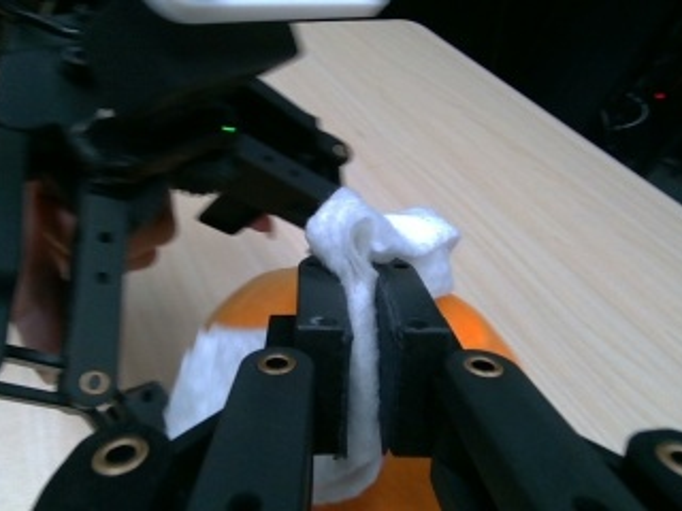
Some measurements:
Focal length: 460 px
what's the gap in depth from the point at (x=86, y=239) to the point at (x=282, y=118) -> About 4.8 cm further away.
From where the camera stands, is the white wipe @ (x=378, y=243) or the point at (x=297, y=162) closer? -> That's the white wipe @ (x=378, y=243).
Looking at this photo, what's the depth of the point at (x=423, y=356)? -> Roughly 7.4 cm from the viewpoint.
How far is the point at (x=369, y=265) from me, looking through this camera? -> Somewhere near 9.4 cm.
Depth to the point at (x=105, y=356), please. -> Roughly 10.7 cm from the viewpoint.
How far off is the point at (x=634, y=169) from whoever took this picture? -> The point at (x=634, y=169) sits about 155.1 cm away.
